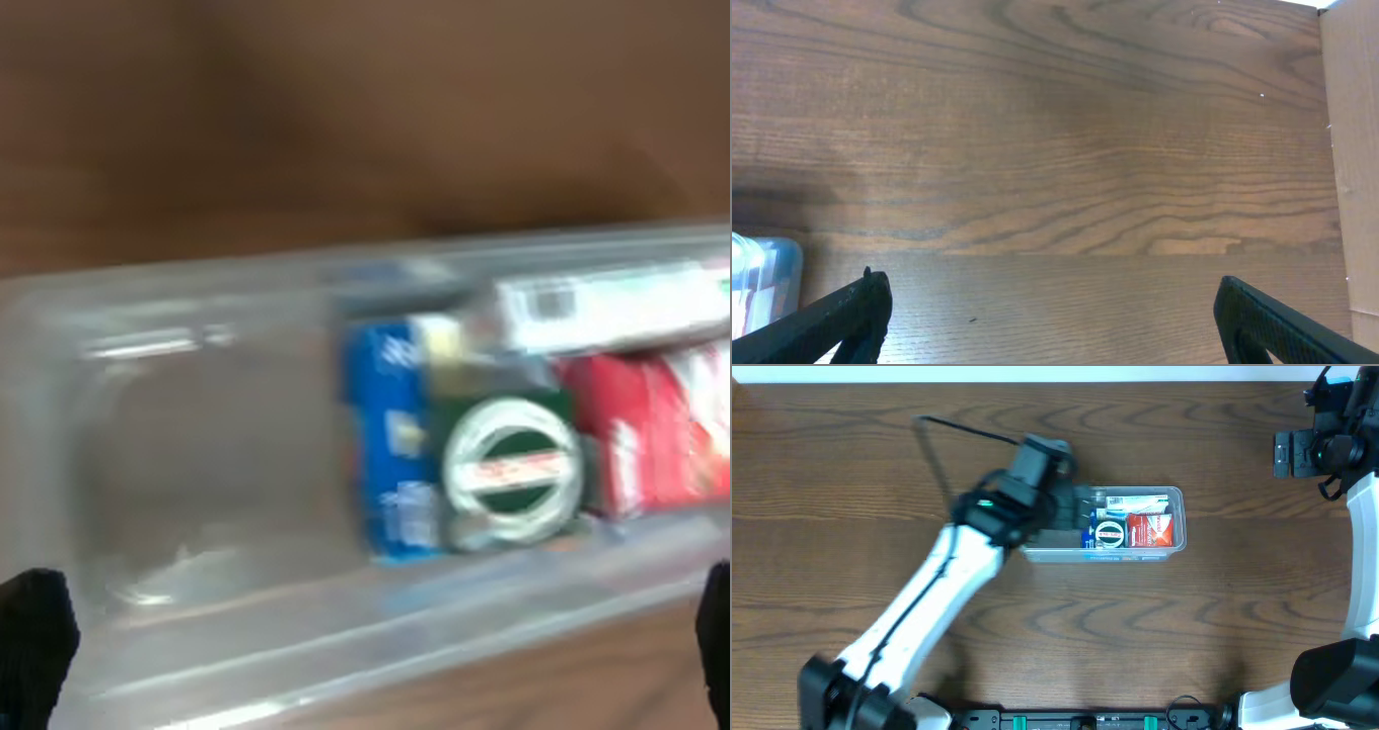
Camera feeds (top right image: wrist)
Does the container near <761, 265> sit on the left-hand side of the gripper in this picture? True or false? True
How far must you still advance to be level with the container near <761, 265>? Measure in centimeters. Around 11.9 cm
